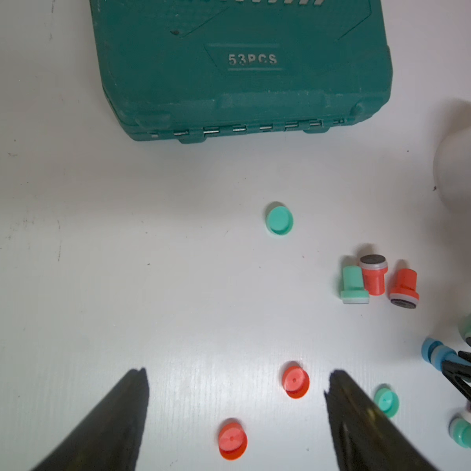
<question>If you pan a magnifier downward starting at the photo's top edge, which of the teal cap at pixel 279,221 or the red cap at pixel 232,437 does it pass over first? Return JSON.</question>
<answer>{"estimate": "the teal cap"}</answer>
<question>Turn the image a quarter turn anticlockwise: which of the red cap at pixel 232,437 or the teal cap at pixel 279,221 is then nearer the right-hand edge? Return JSON.</question>
<answer>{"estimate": "the red cap"}</answer>
